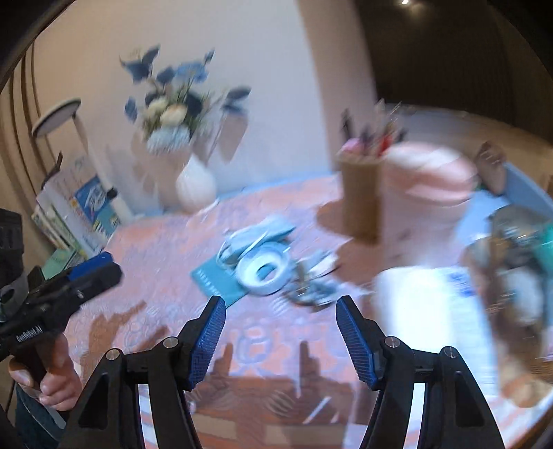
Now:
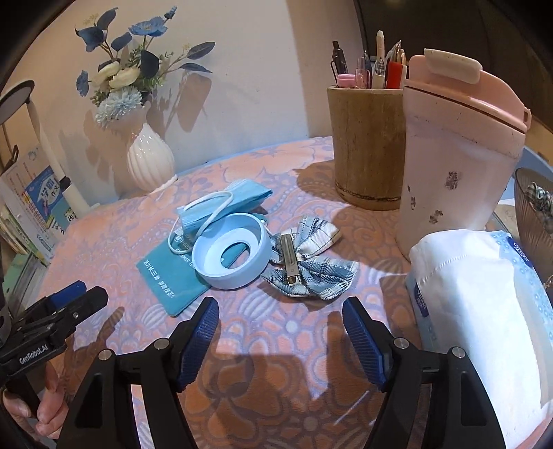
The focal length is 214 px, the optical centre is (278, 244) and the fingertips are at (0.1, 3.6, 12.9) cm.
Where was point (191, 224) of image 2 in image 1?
[238, 249]
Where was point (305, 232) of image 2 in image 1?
[316, 259]
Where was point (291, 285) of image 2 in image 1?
[303, 294]
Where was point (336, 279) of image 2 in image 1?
[332, 292]
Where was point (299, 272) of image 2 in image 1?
[309, 286]
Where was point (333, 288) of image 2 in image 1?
[329, 297]
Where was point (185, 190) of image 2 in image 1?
[227, 215]
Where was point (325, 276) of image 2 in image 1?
[325, 289]
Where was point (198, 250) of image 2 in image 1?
[241, 267]
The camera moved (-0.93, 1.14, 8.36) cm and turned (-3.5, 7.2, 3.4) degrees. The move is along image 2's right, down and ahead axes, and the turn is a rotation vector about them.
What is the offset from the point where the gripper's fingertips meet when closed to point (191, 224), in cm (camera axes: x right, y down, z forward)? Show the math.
Match in image 1: (238, 249)
Lens distortion: too large to triangulate
Depth ≈ 17.2 cm
Right of the camera ≈ -7.4 cm
Down from the camera ≈ -1.7 cm
From the fingertips = (right, down, depth) − fingertips = (-7.4, -1.7, 17.2) − (0.1, 3.6, 12.9) = (-7.5, -5.3, 4.3) cm
Is that point where the fingertips would close? no
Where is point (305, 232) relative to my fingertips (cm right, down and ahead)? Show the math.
Match in image 1: (316, 259)
Lens distortion: small
With the camera's turn undone = (316, 259) rotated by (3.5, -7.2, -3.4) degrees = (289, 244)
Disparity in x = 289 − 305 = -16 px
Pixels from centre = 289 − 278 = 11 px
Depth = (focal length × move right − pixels from centre × move ahead) ÷ disparity = (214 × (-0.93) − 11 × 8.36) ÷ (-16) = (-199.02 − 91.96) ÷ (-16) = -290.98 ÷ (-16) = 18.2 cm
Right of the camera = (x − centre x) × depth ÷ focal length = (305 − 278) × 18.2 ÷ 214 = 2.3 cm
Down from the camera = (y − centre y) × depth ÷ focal length = (232 − 244) × 18.2 ÷ 214 = -1.0 cm
From the fingertips = (right, down, depth) − fingertips = (2.3, -1.0, 18.2) − (0.1, 3.6, 12.9) = (2.2, -4.6, 5.3) cm
Is that point where the fingertips would close? no
